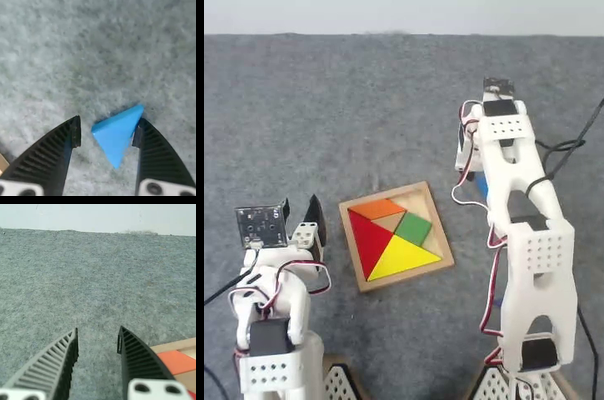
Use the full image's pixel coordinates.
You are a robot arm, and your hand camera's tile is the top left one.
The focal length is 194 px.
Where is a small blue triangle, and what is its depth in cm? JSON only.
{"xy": [118, 133], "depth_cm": 11.9}
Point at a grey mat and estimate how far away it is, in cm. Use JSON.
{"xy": [18, 40], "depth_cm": 10.8}
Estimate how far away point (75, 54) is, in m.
0.109
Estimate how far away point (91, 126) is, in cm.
12.6
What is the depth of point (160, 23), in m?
0.101
